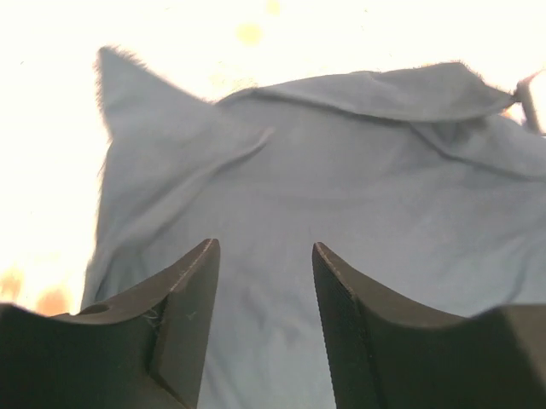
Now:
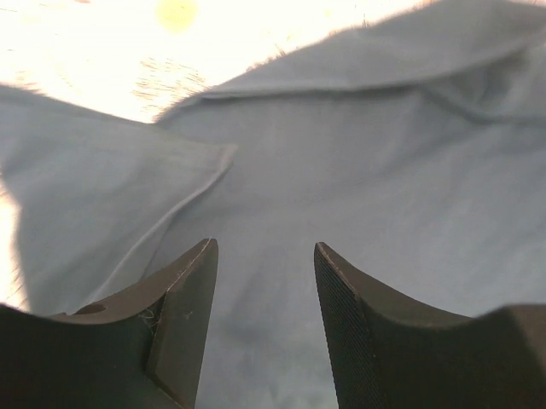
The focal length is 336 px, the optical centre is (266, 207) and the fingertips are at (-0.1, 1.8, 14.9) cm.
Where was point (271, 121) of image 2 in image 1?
[299, 121]
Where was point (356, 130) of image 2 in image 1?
[358, 143]
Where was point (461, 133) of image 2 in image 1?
[434, 164]
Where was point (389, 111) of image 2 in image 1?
[384, 135]
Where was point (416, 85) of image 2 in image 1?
[406, 122]
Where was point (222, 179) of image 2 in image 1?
[256, 152]
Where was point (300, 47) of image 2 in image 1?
[329, 75]
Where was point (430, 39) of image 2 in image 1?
[421, 93]
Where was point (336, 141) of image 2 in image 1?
[342, 148]
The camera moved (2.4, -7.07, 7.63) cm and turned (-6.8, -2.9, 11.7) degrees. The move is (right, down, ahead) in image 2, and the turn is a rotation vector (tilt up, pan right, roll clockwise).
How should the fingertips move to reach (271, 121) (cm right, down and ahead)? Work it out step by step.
In image 1: (299, 121)
Lens distortion: small
Without the rotation = (299, 121) rotated by (6.8, 2.9, -11.7) degrees = (295, 70)
Shift in y = 70 - 121 = -51 px
Pixels from centre = 70 - 207 = -137 px
Depth = (focal length × move down - pixels from centre × move ahead) / shift = (336 × (-7.07) - (-137) × 7.63) / (-51) = (-2375.52 - (-1045.31)) / (-51) = -1330.21 / (-51) = 26.1 cm
Right of the camera = (x - centre x) × depth / focal length = (271 - 266) × 26.1 / 336 = 0.4 cm
Down from the camera = (y - centre y) × depth / focal length = (121 - 207) × 26.1 / 336 = -6.7 cm
Offset = (right, down, depth) - fingertips = (0.4, -6.7, 26.1) - (-0.1, 1.8, 14.9) = (0.5, -8.5, 11.2) cm
Between the fingers? no
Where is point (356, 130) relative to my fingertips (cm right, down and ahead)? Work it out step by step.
In image 1: (358, 143)
Lens distortion: small
Without the rotation = (358, 143) rotated by (6.8, 2.9, -11.7) degrees = (360, 79)
Shift in y = 79 - 130 = -51 px
Pixels from centre = 79 - 207 = -128 px
Depth = (focal length × move down - pixels from centre × move ahead) / shift = (336 × (-7.07) - (-128) × 7.63) / (-51) = (-2375.52 - (-976.64)) / (-51) = -1398.88 / (-51) = 27.4 cm
Right of the camera = (x - centre x) × depth / focal length = (356 - 266) × 27.4 / 336 = 7.3 cm
Down from the camera = (y - centre y) × depth / focal length = (130 - 207) × 27.4 / 336 = -6.3 cm
Offset = (right, down, depth) - fingertips = (7.3, -6.3, 27.4) - (-0.1, 1.8, 14.9) = (7.4, -8.1, 12.5) cm
Between the fingers? no
